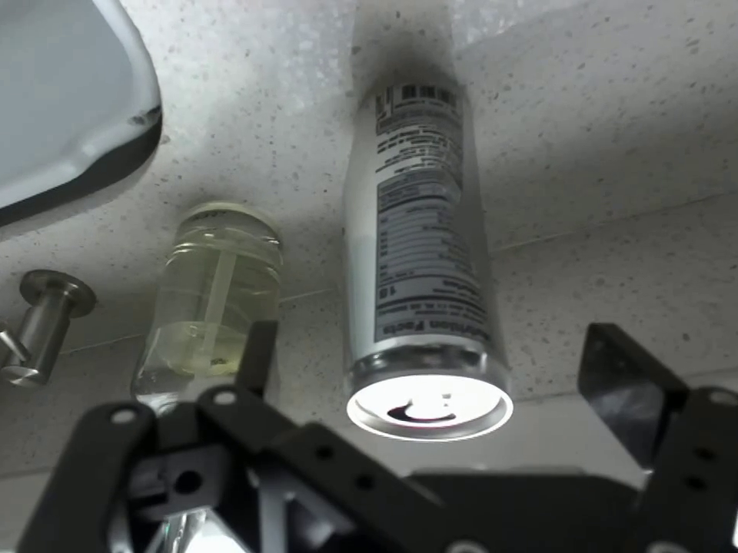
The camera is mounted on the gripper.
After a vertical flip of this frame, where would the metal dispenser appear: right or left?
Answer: Left.
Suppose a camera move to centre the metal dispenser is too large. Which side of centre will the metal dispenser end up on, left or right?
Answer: Right.
